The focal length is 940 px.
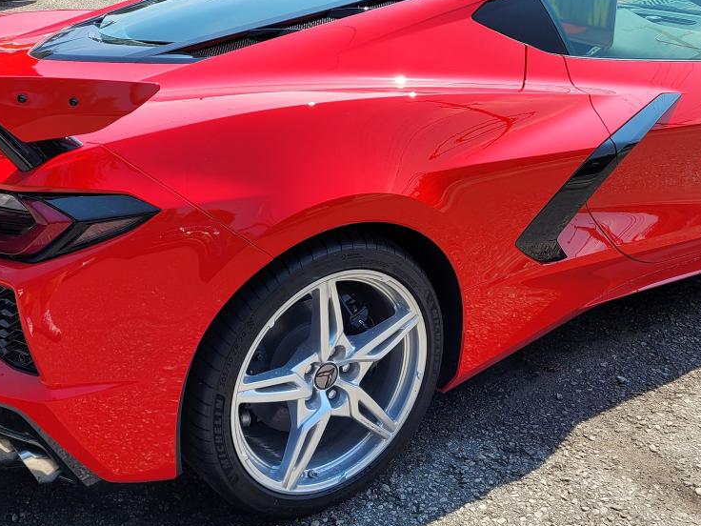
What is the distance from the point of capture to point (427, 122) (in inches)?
96.1

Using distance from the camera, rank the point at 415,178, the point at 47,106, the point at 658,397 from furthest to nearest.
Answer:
1. the point at 658,397
2. the point at 415,178
3. the point at 47,106

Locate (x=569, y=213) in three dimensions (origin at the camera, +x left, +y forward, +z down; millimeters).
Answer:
(-660, 2814, -149)

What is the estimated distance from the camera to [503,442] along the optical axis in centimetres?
288

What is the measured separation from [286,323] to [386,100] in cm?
63

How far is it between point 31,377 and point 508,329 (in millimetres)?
1399

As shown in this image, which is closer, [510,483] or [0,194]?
[0,194]

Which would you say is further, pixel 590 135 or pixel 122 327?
pixel 590 135

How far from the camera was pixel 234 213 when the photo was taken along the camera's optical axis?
6.87 feet

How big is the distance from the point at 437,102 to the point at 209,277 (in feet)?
2.66

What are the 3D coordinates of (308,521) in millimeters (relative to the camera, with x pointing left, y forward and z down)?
(114, 2569, 691)

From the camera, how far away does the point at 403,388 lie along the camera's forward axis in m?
2.64

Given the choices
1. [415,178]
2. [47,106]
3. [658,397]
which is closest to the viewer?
[47,106]

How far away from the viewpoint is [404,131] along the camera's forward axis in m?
2.39

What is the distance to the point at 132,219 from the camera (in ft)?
6.61

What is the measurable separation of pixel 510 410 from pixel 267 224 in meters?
1.28

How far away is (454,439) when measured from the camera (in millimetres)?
2899

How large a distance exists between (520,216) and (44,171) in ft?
4.39

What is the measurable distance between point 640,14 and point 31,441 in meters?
2.34

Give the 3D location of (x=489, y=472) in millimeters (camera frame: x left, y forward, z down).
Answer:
(-400, 2751, 601)

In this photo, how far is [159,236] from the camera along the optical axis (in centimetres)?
203

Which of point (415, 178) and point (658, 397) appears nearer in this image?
point (415, 178)

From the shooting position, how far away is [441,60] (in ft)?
8.46
